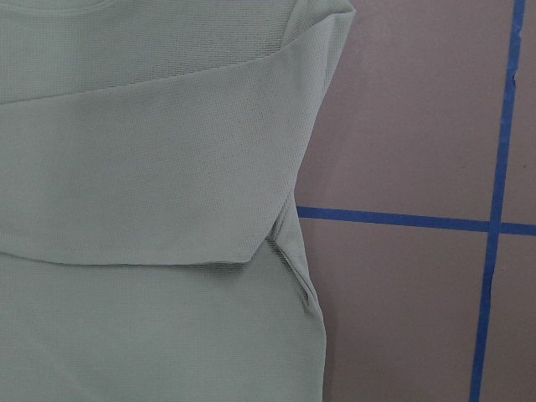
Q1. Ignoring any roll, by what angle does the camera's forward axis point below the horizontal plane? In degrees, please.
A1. 88

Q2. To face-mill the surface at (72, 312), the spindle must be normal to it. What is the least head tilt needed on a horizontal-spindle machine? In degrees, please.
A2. 88

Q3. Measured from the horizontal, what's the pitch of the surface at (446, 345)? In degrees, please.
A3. 0

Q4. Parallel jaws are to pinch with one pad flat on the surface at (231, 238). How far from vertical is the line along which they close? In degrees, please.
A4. 27

